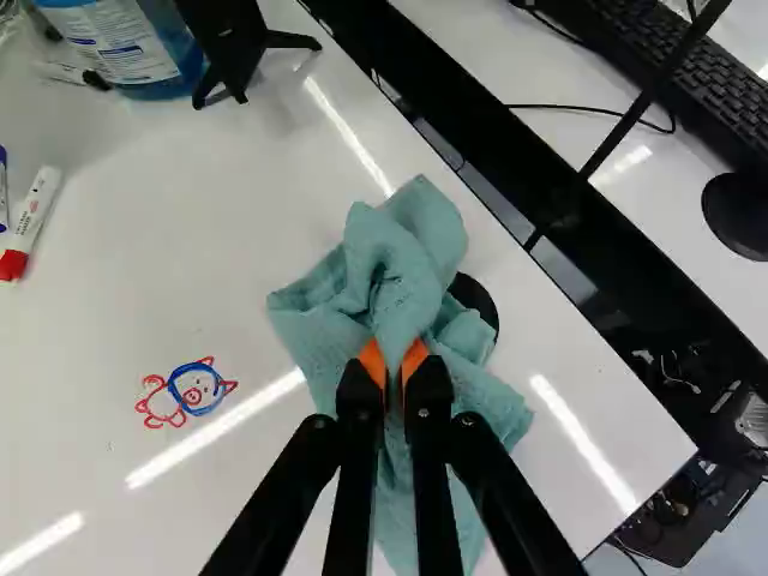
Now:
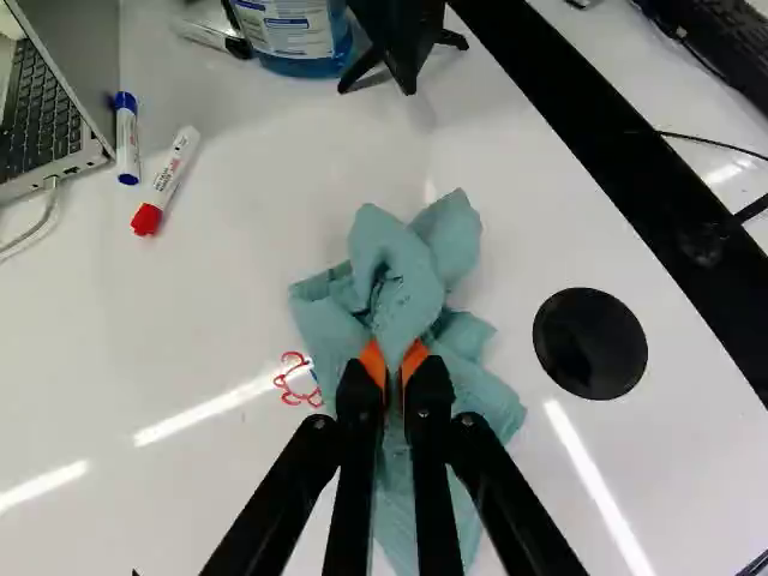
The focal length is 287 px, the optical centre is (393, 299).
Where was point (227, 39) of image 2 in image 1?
[84, 73]
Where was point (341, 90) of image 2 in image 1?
[196, 106]
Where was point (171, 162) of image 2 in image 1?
[29, 205]
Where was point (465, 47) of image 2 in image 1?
[318, 48]
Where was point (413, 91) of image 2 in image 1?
[245, 100]
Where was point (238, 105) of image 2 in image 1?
[97, 136]
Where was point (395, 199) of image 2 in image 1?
[253, 209]
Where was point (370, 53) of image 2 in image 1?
[211, 68]
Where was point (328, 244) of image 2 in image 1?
[187, 263]
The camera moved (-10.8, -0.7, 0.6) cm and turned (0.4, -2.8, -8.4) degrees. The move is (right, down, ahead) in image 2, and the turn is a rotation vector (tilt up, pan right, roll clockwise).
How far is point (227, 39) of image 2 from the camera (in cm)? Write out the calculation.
Match in image 1: (84, 73)
Lens distortion: too large to triangulate
Depth ≈ 32.3 cm
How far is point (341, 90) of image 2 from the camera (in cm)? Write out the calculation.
Match in image 1: (196, 106)
Lens distortion: small
Without the rotation = (196, 106) rotated by (-0.4, 2.8, 8.4) degrees = (246, 90)
Disparity in x = 246 - 341 = -95 px
Pixels from centre = 246 - 393 = -147 px
Depth = (focal length * move right - pixels from centre * move ahead) / disparity = (287 * (-10.8) - (-147) * 0.6) / (-95) = (-3099.6 - (-88.2)) / (-95) = -3011.4 / (-95) = 31.7 cm
